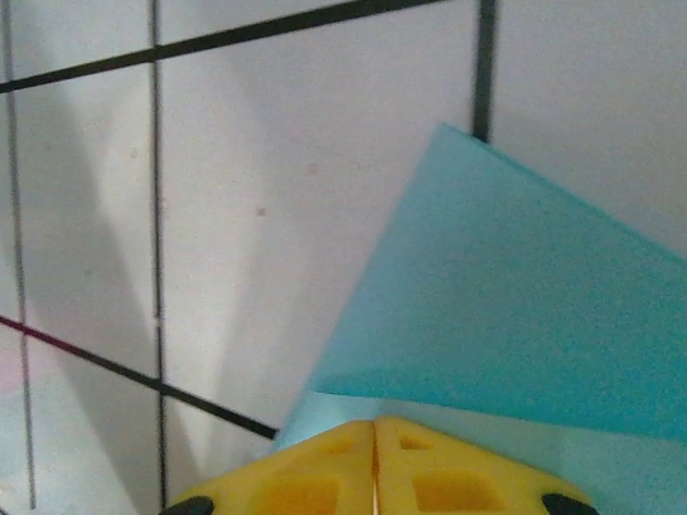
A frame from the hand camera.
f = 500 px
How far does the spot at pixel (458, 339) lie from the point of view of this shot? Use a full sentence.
The camera is separated from the spot at pixel (458, 339) by 90 mm.

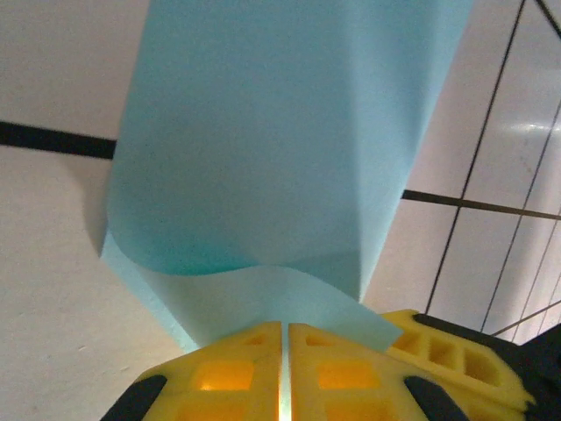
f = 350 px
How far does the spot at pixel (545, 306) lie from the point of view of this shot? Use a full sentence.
The camera is separated from the spot at pixel (545, 306) by 374 mm.

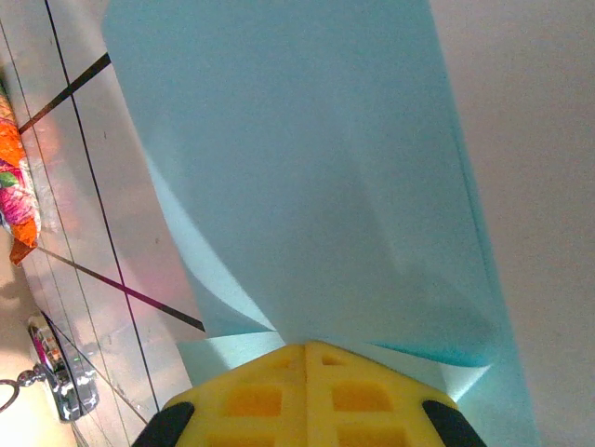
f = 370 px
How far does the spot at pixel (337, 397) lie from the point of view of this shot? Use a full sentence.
The camera is separated from the spot at pixel (337, 397) by 70 mm.

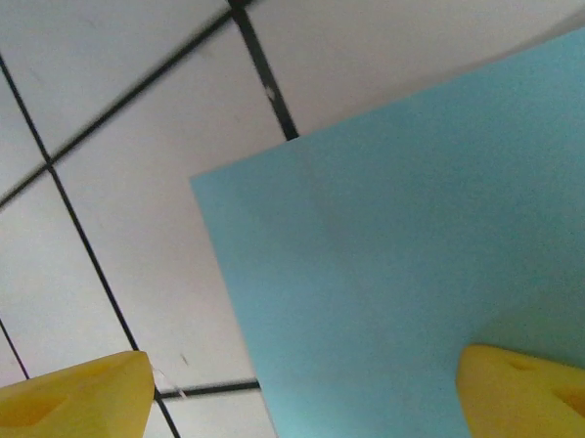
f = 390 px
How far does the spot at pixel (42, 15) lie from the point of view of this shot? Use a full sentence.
The camera is separated from the spot at pixel (42, 15) by 129 mm.

